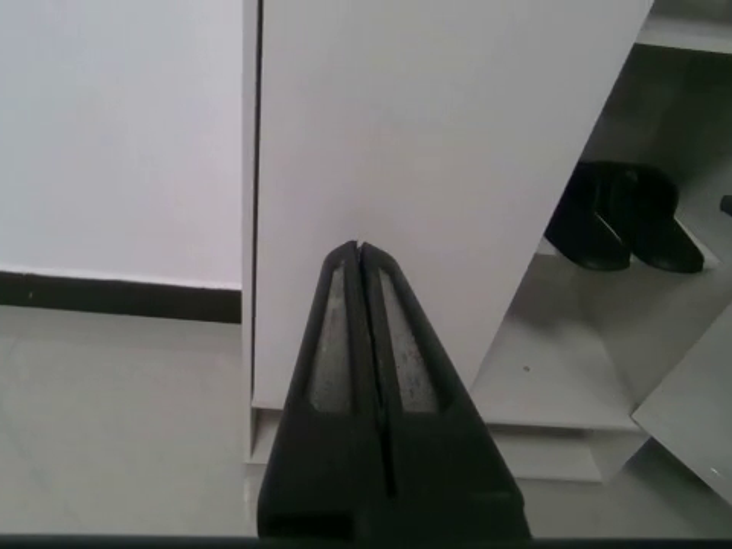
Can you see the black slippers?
yes

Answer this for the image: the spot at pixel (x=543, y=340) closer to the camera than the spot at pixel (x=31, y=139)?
no

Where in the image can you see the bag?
I can't tell, because I don't see any bag.

